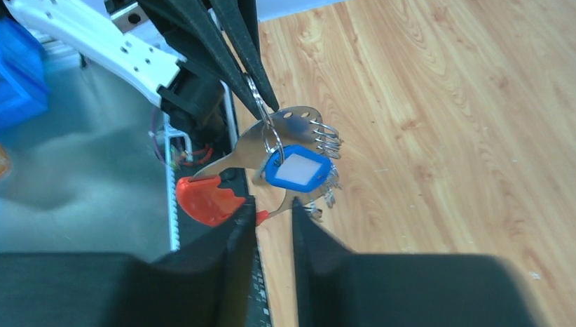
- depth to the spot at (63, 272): 1.3 inches
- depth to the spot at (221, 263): 3.1 inches
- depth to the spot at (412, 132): 19.6 inches
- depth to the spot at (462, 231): 16.8 inches
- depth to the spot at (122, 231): 18.9 inches
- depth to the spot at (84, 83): 24.5 inches
